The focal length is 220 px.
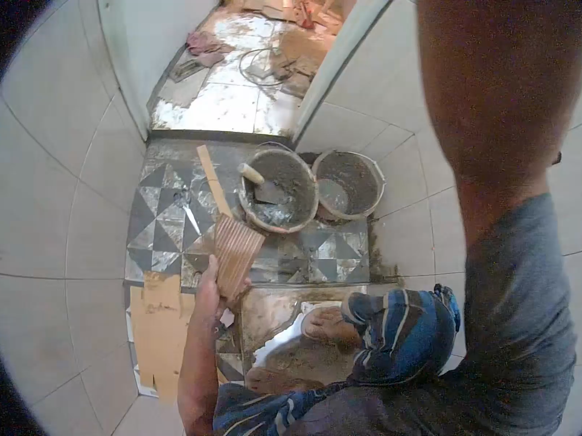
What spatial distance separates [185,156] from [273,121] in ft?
1.398

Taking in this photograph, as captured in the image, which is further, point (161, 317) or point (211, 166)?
point (211, 166)

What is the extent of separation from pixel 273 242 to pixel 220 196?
11.23 inches

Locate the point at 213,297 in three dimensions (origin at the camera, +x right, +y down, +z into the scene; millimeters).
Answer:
(-153, 151, 396)

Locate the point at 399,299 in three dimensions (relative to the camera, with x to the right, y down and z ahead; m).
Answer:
(0.145, 0.112, 0.265)

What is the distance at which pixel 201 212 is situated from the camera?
33.25 inches

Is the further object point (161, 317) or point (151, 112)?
point (151, 112)

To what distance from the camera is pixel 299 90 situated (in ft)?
3.238

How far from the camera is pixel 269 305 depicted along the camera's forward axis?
0.603 m

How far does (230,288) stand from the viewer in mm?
438

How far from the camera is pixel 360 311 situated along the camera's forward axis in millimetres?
346

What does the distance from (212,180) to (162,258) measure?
37.7 centimetres

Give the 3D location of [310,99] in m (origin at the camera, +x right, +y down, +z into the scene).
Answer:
(0.057, -0.391, 0.665)

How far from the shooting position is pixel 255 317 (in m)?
0.584

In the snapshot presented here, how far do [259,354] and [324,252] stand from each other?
1.686 feet

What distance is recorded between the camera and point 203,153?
0.912 meters

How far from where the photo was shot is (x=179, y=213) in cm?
82.4

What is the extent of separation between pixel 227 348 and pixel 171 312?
253 millimetres

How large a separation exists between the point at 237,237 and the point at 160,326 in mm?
576

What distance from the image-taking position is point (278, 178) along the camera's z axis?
2.896 feet
